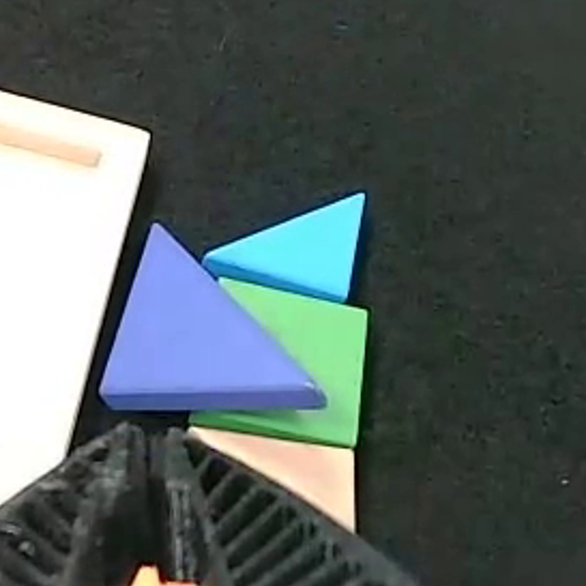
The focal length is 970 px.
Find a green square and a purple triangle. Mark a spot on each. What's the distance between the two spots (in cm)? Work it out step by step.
Green square: at (320, 333), depth ≈ 21.7 cm
Purple triangle: at (192, 353), depth ≈ 20.4 cm
Gap across the image ≈ 2.9 cm
Depth gap = 21.7 - 20.4 = 1.3 cm
Straight-line distance = √(gap across the image² + depth gap²) = √(2.9² + 1.3²) = 3.2 cm
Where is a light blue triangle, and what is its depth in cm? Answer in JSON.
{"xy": [301, 256], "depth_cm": 22.6}
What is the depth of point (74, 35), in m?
0.259
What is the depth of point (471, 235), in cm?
24.8
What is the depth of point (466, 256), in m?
0.245
